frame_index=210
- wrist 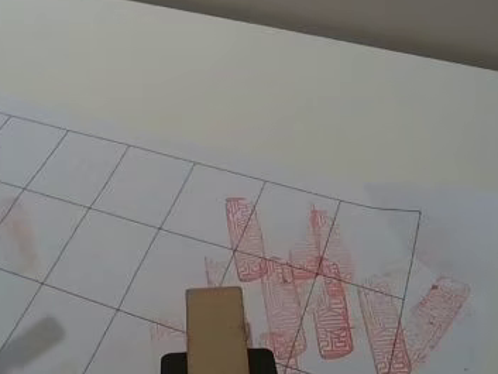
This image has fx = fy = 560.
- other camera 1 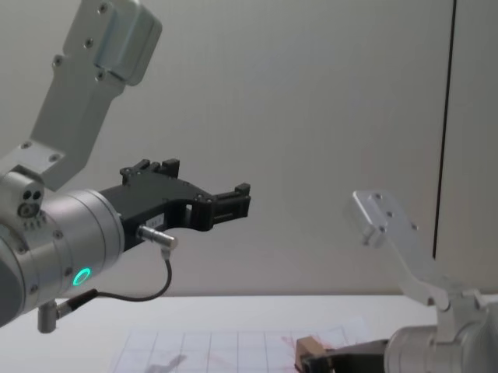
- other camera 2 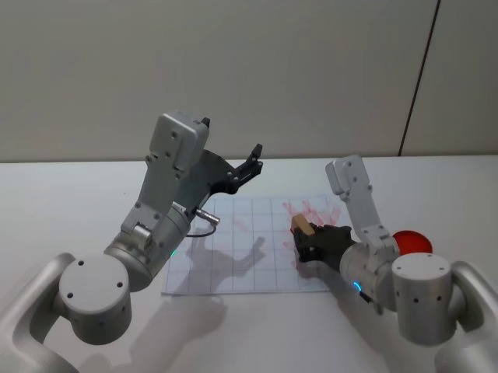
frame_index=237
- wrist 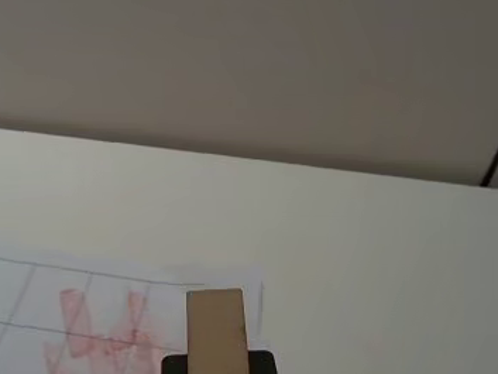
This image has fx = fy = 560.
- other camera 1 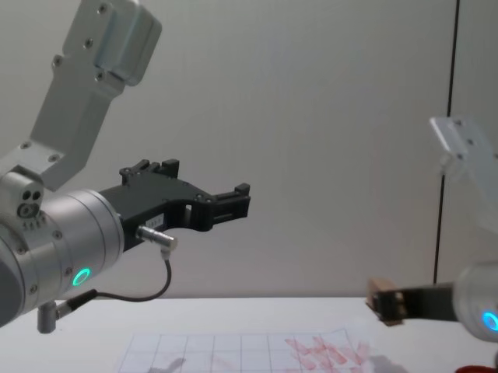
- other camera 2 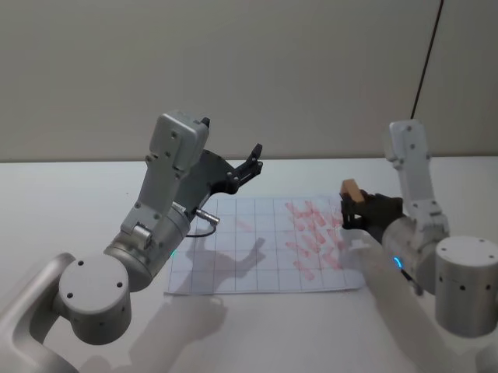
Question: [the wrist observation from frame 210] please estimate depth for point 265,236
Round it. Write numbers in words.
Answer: nine inches

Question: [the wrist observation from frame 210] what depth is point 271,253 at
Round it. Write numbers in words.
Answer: nine inches

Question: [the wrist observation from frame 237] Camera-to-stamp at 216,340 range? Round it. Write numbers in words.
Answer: seven inches

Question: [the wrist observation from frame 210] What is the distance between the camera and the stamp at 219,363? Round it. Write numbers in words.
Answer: six inches

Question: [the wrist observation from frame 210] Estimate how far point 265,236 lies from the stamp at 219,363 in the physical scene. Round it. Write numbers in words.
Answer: three inches

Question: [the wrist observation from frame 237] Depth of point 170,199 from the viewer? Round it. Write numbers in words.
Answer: thirteen inches

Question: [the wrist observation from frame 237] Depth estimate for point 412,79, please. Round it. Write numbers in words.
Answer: thirteen inches

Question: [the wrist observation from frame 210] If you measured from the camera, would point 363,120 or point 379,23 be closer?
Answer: point 363,120

